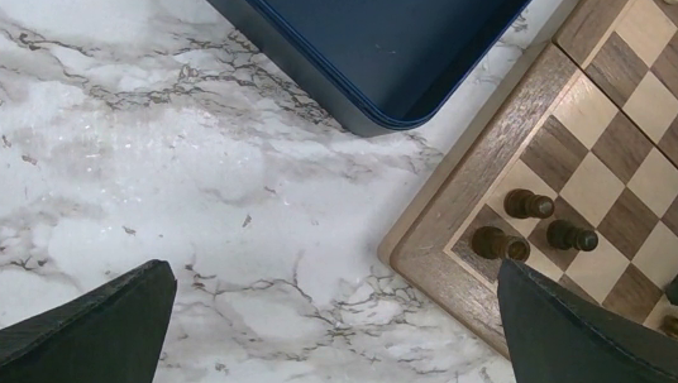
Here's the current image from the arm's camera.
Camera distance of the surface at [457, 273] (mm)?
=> Roughly 276 mm
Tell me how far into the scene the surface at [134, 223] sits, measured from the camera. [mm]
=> Roughly 266 mm
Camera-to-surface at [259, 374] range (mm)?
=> Roughly 283 mm
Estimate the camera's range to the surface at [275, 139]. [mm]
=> Roughly 279 mm
